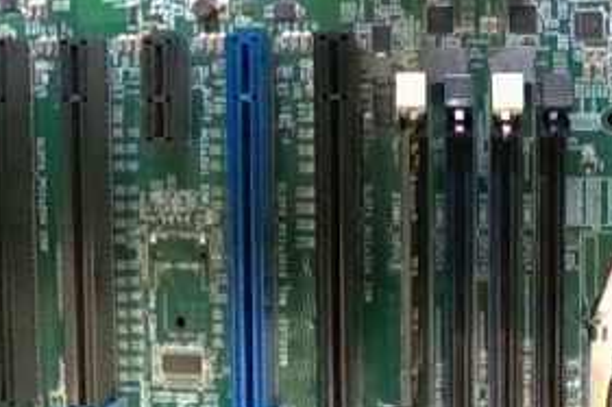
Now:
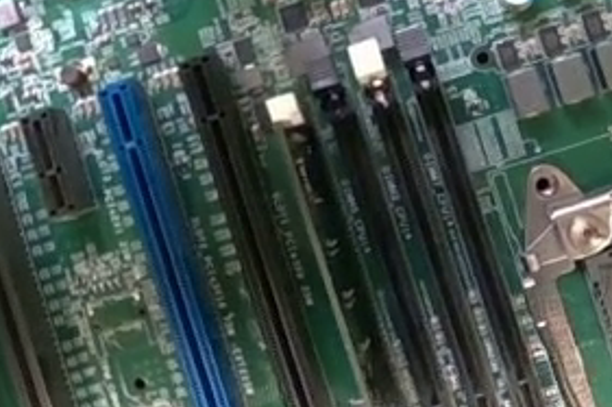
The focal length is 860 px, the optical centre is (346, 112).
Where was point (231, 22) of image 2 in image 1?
[376, 6]
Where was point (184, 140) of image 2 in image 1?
[294, 105]
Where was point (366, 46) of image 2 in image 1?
[513, 80]
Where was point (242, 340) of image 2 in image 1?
[292, 313]
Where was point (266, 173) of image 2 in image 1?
[365, 163]
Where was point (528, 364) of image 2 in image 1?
out of view
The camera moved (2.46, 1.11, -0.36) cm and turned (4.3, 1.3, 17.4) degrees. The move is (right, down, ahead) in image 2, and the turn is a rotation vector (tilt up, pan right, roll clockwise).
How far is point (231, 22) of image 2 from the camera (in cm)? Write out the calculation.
Same point in image 1: (376, 6)
Lens distortion: small
With the camera's turn undone = (376, 6) rotated by (-4.3, -1.3, -17.4) degrees = (333, 69)
Disparity in x = 333 - 231 = 102 px
Pixels from centre = 333 - 346 = -13 px
Depth = (focal length × move right - pixels from centre × move ahead) / disparity = (860 × 2.46 - (-13) × (-0.36)) / 102 = (2115.6 - 4.68) / 102 = 2110.92 / 102 = 20.7 cm
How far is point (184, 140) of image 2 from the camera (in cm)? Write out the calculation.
Same point in image 1: (294, 105)
Lens distortion: small
With the camera's turn undone = (294, 105) rotated by (-4.3, -1.3, -17.4) degrees = (285, 188)
Disparity in x = 285 - 184 = 101 px
Pixels from centre = 285 - 346 = -61 px
Depth = (focal length × move right - pixels from centre × move ahead) / disparity = (860 × 2.46 - (-61) × (-0.36)) / 101 = (2115.6 - 21.96) / 101 = 2093.64 / 101 = 20.7 cm
